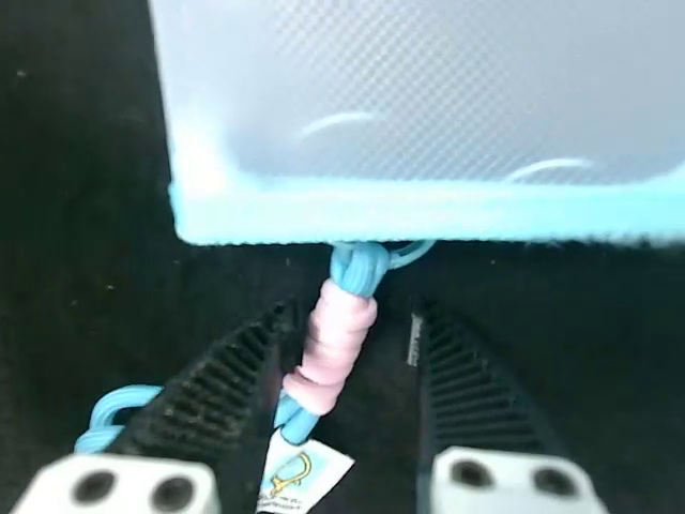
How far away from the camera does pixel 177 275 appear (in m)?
0.14

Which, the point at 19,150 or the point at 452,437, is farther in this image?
the point at 19,150

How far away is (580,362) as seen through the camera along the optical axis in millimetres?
137

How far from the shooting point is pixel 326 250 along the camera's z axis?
134mm

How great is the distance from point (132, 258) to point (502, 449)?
0.359 ft

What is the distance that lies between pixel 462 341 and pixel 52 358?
4.93 inches

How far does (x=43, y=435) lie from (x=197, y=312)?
7.2cm

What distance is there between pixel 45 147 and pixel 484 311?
0.422ft

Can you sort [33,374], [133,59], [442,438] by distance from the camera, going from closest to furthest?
[442,438] < [133,59] < [33,374]

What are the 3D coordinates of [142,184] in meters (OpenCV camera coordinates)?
(-0.058, -0.020, 0.132)

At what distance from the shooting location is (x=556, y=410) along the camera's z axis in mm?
142

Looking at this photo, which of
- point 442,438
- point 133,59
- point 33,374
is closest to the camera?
point 442,438

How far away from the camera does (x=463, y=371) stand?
4.12 inches

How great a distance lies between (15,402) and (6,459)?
0.082ft

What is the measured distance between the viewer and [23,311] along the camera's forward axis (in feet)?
0.48

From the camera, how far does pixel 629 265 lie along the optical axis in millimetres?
128

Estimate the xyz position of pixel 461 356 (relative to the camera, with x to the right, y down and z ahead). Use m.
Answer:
(0.024, 0.022, 0.109)

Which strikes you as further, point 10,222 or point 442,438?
point 10,222

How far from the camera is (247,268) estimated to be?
137 millimetres

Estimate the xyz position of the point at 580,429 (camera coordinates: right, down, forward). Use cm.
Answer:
(6.7, 5.1, 14.3)

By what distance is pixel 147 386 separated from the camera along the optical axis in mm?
150

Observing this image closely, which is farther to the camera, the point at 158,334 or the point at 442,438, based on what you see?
the point at 158,334
